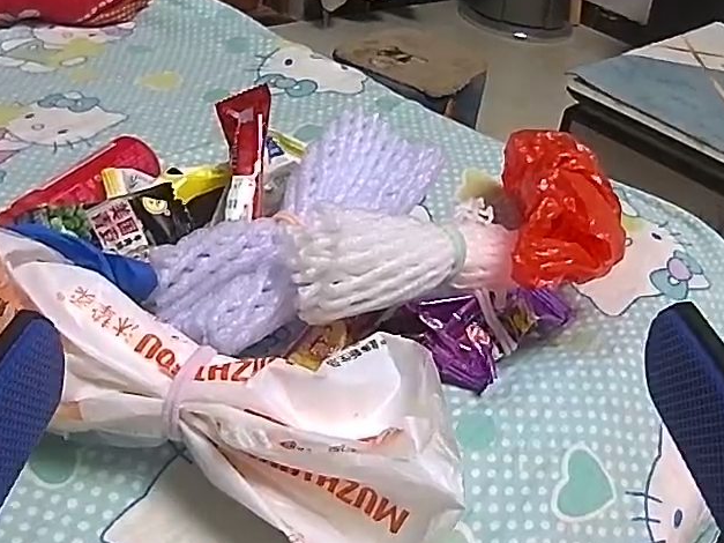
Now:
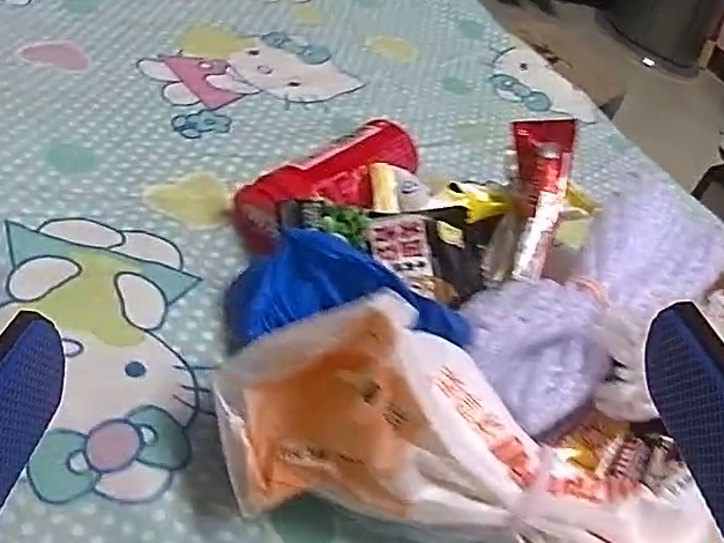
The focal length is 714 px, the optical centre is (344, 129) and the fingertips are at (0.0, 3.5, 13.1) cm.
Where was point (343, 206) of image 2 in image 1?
[68, 207]
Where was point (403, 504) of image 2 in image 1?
[75, 407]
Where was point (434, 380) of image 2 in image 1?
[65, 296]
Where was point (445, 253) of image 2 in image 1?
[156, 223]
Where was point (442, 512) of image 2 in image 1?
[106, 408]
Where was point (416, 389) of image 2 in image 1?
[45, 305]
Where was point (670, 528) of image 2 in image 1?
[354, 399]
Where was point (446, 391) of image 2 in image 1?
[77, 303]
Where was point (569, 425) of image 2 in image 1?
[290, 342]
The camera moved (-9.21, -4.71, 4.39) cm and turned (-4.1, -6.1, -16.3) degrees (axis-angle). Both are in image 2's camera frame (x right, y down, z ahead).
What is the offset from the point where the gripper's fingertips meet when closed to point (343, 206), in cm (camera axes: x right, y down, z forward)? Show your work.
In image 1: (68, 207)
Lens distortion: too large to triangulate
Depth ≈ 26.4 cm
Right of the camera = (x − centre x) × depth / focal length = (343 − 344) × 26.4 / 714 = 0.0 cm
Down from the camera = (y − centre y) × depth / focal length = (206 − 129) × 26.4 / 714 = 2.8 cm
From the fingertips = (right, down, depth) − fingertips = (0.0, 2.8, 26.4) − (0.0, 3.5, 13.1) = (0.0, -0.7, 13.3) cm
Between the fingers? no
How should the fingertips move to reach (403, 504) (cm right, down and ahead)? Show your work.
In image 1: (75, 407)
Lens distortion: too large to triangulate
Depth ≈ 15.8 cm
Right of the camera ≈ 1.5 cm
Down from the camera ≈ 9.2 cm
From the fingertips = (right, down, depth) − fingertips = (1.5, 9.2, 15.8) − (0.0, 3.5, 13.1) = (1.5, 5.7, 2.7) cm
Between the fingers? no
